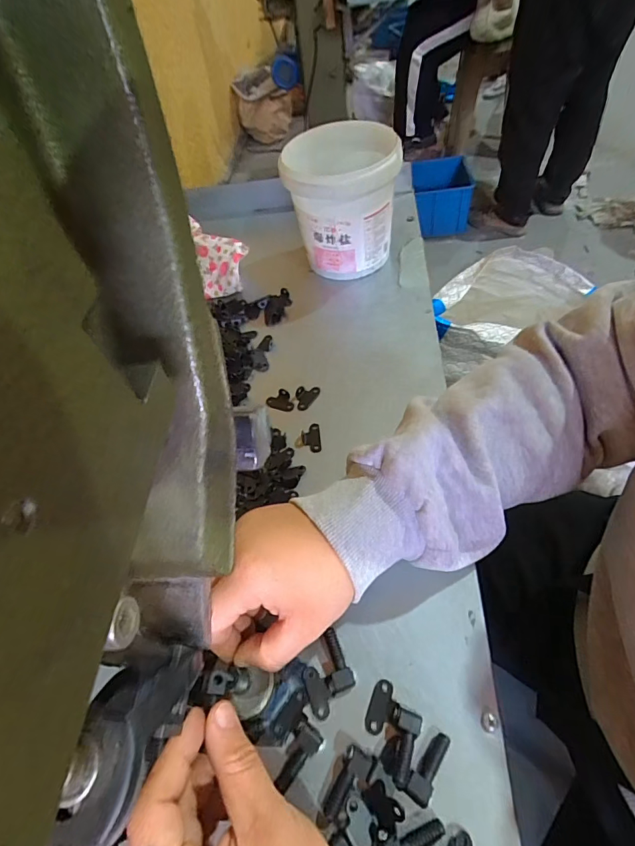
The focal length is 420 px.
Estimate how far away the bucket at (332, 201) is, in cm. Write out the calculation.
Opposite edges: (340, 121), (340, 281)
Actual size ≈ 18.0 cm
Apparent size = 281 − 121 = 160 px
Distance = focal length × actual size / apparent size = 420 × 18.0 / 160 = 47.2 cm
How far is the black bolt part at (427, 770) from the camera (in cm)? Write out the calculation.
Opposite edges: (440, 732), (415, 802)
Actual size ≈ 4.2 cm
Apparent size = √((440 − 415)² + (802 − 732)²) = 74 px
Distance = focal length × actual size / apparent size = 420 × 4.2 / 74 = 23.8 cm
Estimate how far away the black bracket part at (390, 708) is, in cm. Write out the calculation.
Opposite edges: (364, 719), (422, 719)
Actual size ≈ 3.5 cm
Apparent size = 422 − 364 = 58 px
Distance = focal length × actual size / apparent size = 420 × 3.5 / 58 = 25.3 cm
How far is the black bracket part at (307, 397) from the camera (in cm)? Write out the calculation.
Opposite edges: (295, 394), (319, 394)
Actual size ≈ 2.3 cm
Apparent size = 319 − 295 = 24 px
Distance = focal length × actual size / apparent size = 420 × 2.3 / 24 = 40.2 cm
